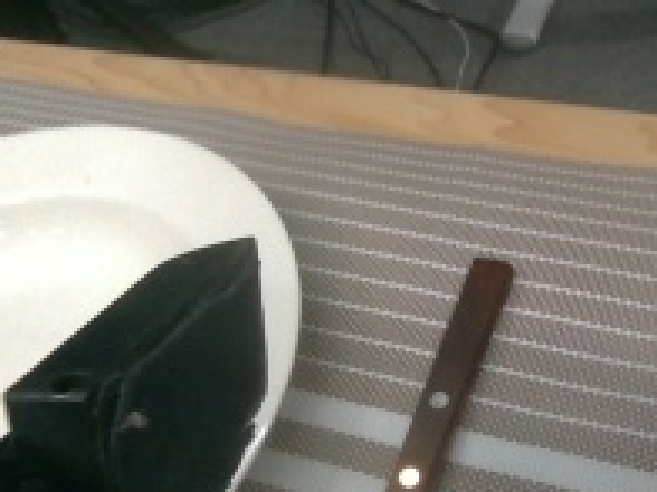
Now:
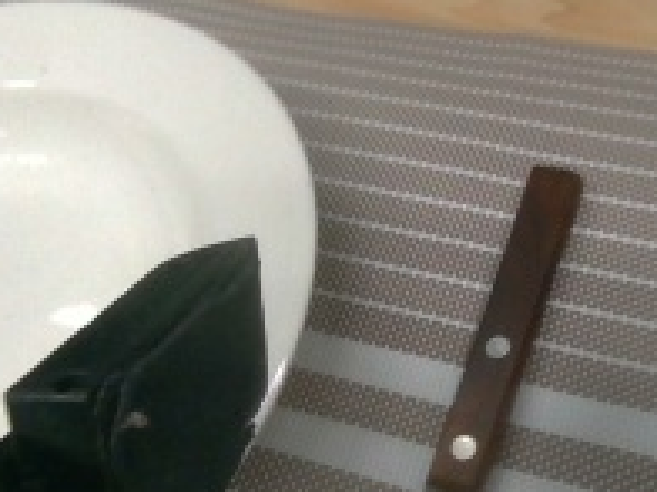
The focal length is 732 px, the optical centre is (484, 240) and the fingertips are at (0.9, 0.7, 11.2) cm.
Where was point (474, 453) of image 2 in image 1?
[418, 481]
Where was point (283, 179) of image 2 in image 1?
[273, 266]
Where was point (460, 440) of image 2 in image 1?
[407, 470]
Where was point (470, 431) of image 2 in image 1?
[415, 464]
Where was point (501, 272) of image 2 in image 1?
[445, 341]
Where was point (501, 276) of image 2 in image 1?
[444, 344]
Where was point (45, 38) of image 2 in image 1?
[88, 154]
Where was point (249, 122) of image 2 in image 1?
[247, 220]
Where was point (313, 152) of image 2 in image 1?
[299, 245]
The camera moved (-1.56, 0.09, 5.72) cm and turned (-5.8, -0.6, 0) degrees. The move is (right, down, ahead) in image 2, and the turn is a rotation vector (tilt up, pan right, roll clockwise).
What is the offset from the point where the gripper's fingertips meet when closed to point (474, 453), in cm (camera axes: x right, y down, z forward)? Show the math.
Match in image 1: (418, 481)
Lens distortion: small
With the camera's turn undone = (418, 481) rotated by (5.8, 0.6, 0) degrees = (427, 401)
Parallax in y = 401 - 453 = -52 px
Pixels from centre = 401 - 240 = 161 px
Depth = (focal length × move down - pixels from centre × move ahead) / parallax = (732 × 0.09 - 161 × 5.72) / (-52) = (65.88 - 920.92) / (-52) = -855.04 / (-52) = 16.4 cm
Right of the camera = (x - centre x) × depth / focal length = (474 - 484) × 16.4 / 732 = -0.2 cm
Down from the camera = (y - centre y) × depth / focal length = (453 - 240) × 16.4 / 732 = 4.8 cm
From the fingertips = (right, down, depth) - fingertips = (-0.2, 4.8, 16.4) - (0.9, 0.7, 11.2) = (-1.1, 4.1, 5.2) cm
Is that point where the fingertips would close? no
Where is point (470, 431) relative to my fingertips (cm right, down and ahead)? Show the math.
Match in image 1: (415, 464)
Lens distortion: small
With the camera's turn undone = (415, 464) rotated by (5.8, 0.6, 0) degrees = (424, 385)
Parallax in x = 424 - 470 = -46 px
Pixels from centre = 424 - 484 = -60 px
Depth = (focal length × move right - pixels from centre × move ahead) / parallax = (732 × (-1.56) - (-60) × 5.72) / (-46) = (-1141.92 - (-343.2)) / (-46) = -798.72 / (-46) = 17.4 cm
Right of the camera = (x - centre x) × depth / focal length = (470 - 484) × 17.4 / 732 = -0.3 cm
Down from the camera = (y - centre y) × depth / focal length = (431 - 240) × 17.4 / 732 = 4.5 cm
From the fingertips = (right, down, depth) - fingertips = (-0.3, 4.5, 17.4) - (0.9, 0.7, 11.2) = (-1.2, 3.8, 6.2) cm
Is that point where the fingertips would close? no
